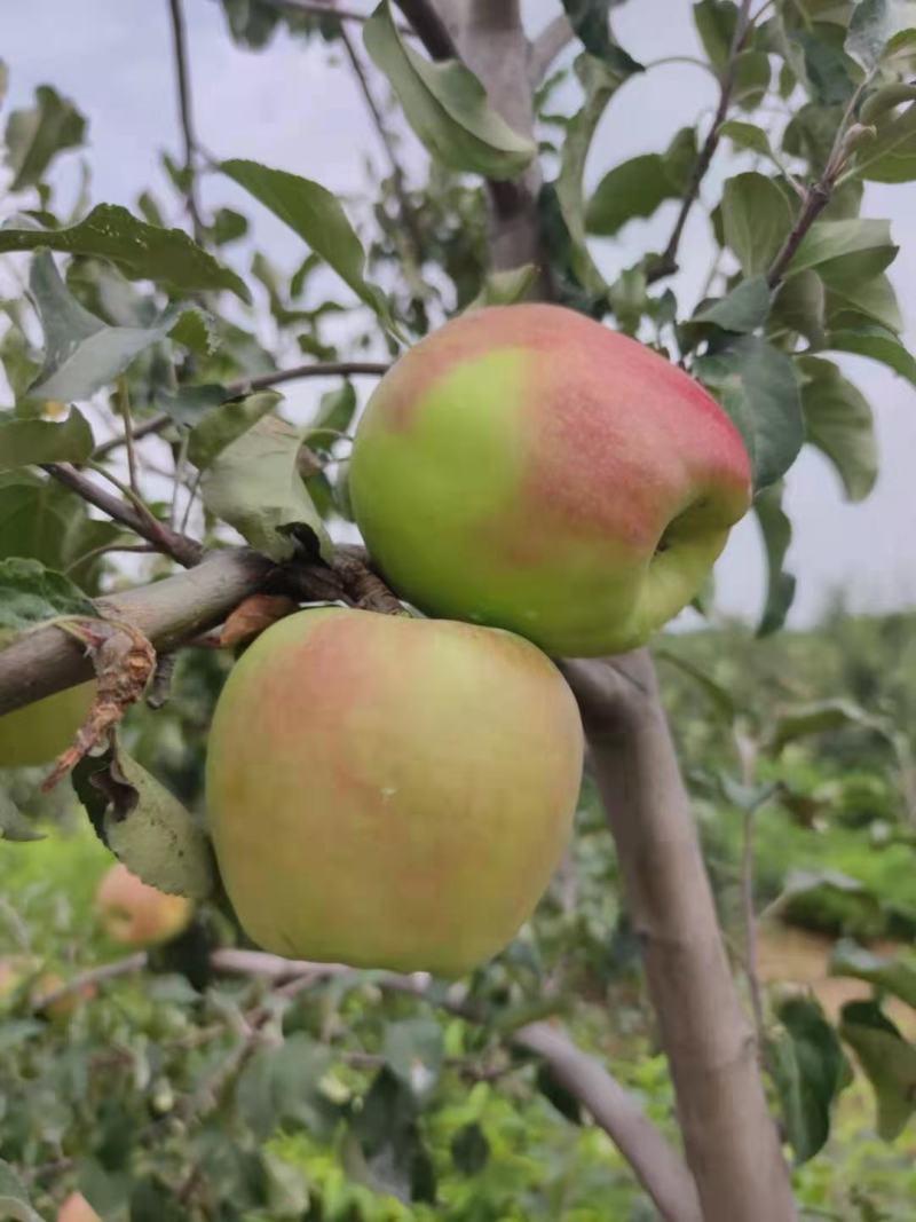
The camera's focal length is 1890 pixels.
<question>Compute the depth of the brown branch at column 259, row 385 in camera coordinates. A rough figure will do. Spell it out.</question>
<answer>four hundred sixty millimetres</answer>
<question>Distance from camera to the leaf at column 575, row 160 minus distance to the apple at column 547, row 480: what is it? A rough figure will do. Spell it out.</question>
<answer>eighty-eight millimetres</answer>
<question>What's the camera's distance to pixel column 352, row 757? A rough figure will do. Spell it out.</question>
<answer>three hundred thirty millimetres</answer>
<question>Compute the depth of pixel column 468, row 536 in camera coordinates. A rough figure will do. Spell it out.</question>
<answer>three hundred forty-two millimetres</answer>
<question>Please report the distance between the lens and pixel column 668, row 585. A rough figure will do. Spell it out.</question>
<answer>three hundred seventy millimetres</answer>
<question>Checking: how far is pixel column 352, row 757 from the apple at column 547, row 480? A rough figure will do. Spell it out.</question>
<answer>sixty-one millimetres</answer>
